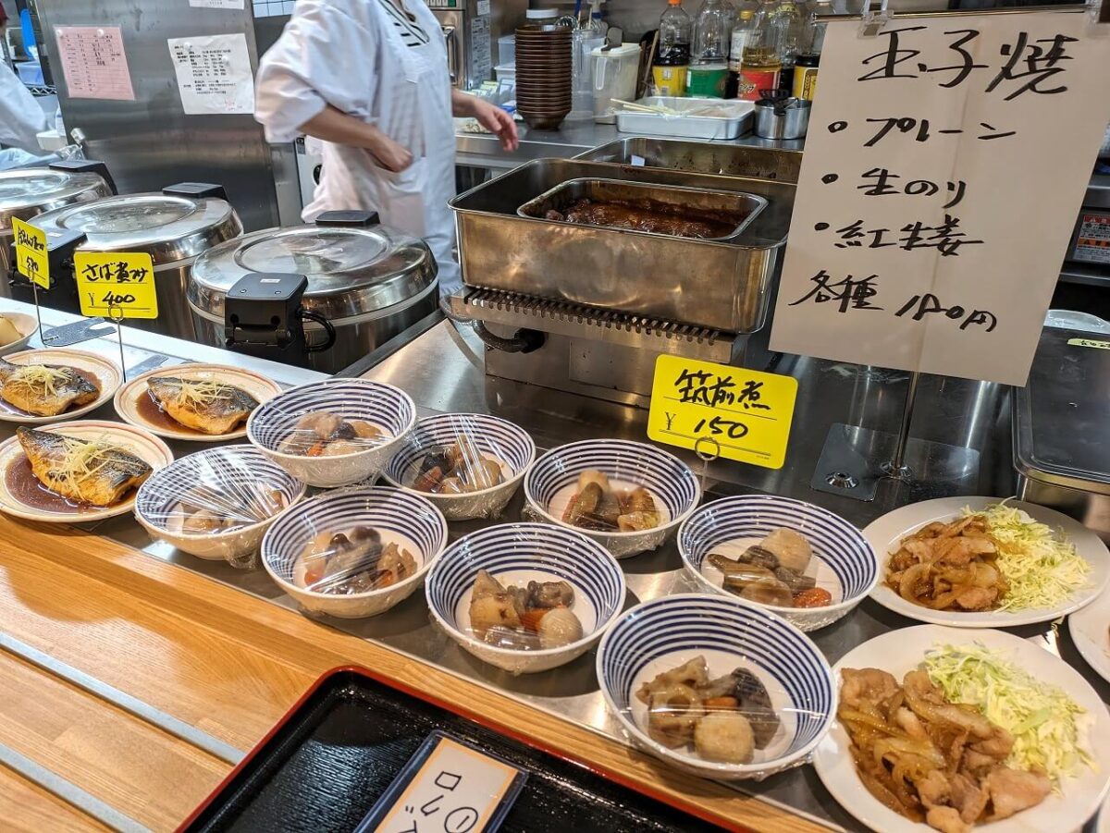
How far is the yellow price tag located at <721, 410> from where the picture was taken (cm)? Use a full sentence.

The photo places the yellow price tag located at <721, 410> at a depth of 88.4 cm.

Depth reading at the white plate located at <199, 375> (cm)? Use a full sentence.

Judging by eye, the white plate located at <199, 375> is 112.5 cm from the camera.

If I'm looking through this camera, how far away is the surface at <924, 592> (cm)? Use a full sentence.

The camera is separated from the surface at <924, 592> by 83.0 cm.

